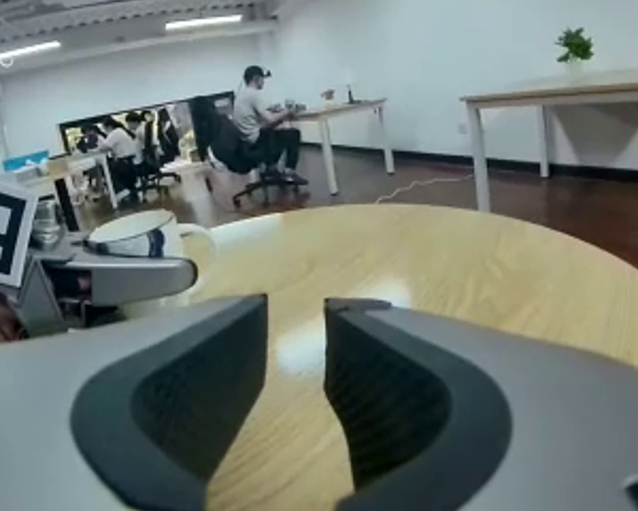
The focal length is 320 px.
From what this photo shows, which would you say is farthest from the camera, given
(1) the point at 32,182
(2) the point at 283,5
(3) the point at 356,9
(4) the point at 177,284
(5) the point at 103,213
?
(2) the point at 283,5

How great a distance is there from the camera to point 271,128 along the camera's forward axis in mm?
2733

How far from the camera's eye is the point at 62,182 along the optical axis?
5.627 ft

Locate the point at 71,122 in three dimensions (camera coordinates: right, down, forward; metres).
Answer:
(-3.972, -1.840, 3.993)

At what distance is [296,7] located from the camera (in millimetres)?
3910

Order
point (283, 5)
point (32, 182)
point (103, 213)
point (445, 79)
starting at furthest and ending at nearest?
point (283, 5)
point (103, 213)
point (445, 79)
point (32, 182)

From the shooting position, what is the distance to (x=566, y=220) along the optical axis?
164.6cm

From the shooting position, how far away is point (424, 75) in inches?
108.37

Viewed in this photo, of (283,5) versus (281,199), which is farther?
(283,5)

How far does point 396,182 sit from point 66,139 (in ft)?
16.423

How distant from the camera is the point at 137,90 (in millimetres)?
4274

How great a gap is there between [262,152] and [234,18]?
10.111ft

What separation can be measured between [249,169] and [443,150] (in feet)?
6.319

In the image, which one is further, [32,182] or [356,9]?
[356,9]

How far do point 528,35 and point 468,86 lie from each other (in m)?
0.707

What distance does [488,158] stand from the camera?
262.6 cm

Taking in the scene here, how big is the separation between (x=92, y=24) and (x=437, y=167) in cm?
528.4

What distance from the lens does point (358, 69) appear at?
3.488 m

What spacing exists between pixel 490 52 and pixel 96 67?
213.14 inches

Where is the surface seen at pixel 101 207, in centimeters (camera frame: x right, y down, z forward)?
(-290.1, -47.3, 379.8)

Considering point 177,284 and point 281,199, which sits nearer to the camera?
point 177,284

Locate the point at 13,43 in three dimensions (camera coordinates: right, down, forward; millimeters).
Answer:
(-4529, -2682, 2825)

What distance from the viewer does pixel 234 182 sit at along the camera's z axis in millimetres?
3938
